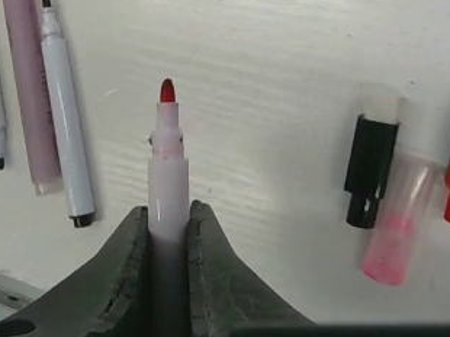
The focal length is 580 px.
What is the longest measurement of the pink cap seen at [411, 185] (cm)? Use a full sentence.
Measured end to end, the pink cap seen at [411, 185] is approximately 4.0 centimetres.
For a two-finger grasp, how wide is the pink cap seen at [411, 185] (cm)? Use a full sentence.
A gripper closing on the pink cap seen at [411, 185] needs an opening of about 1.3 centimetres.
